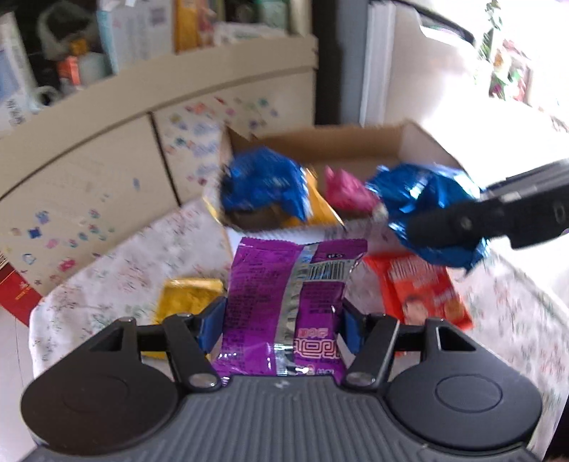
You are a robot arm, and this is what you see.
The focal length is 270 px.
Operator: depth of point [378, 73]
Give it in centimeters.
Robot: 36.5 cm
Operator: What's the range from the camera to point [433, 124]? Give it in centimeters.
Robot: 54.0 cm
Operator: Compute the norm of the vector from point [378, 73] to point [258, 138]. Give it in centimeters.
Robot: 23.0 cm
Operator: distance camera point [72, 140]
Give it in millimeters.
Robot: 213 mm
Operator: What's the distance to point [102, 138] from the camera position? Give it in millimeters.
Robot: 238 mm
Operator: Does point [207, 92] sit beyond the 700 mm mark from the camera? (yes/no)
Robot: no
